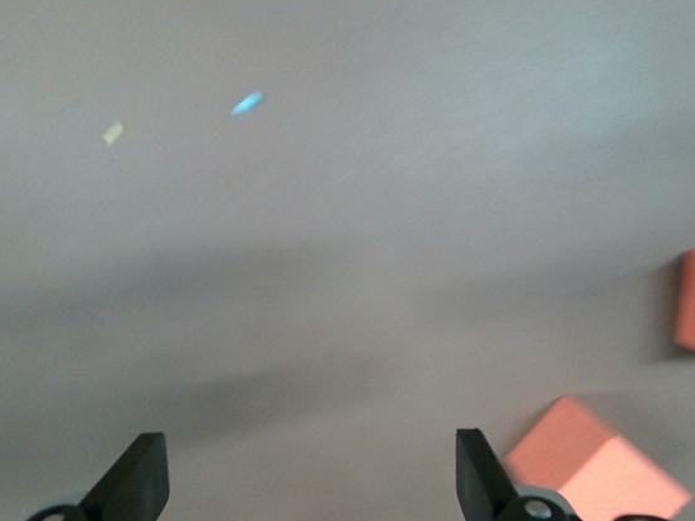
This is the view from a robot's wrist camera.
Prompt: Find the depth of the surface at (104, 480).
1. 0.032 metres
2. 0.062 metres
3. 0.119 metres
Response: 3. 0.119 metres

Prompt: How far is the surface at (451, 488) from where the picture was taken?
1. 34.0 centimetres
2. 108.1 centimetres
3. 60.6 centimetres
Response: 1. 34.0 centimetres

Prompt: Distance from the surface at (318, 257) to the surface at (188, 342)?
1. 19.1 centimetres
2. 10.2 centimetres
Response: 2. 10.2 centimetres

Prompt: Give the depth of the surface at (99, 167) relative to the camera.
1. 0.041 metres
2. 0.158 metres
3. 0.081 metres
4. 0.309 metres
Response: 4. 0.309 metres

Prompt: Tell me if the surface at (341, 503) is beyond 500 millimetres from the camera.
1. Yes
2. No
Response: 2. No

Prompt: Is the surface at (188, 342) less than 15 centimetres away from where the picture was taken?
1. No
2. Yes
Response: 1. No

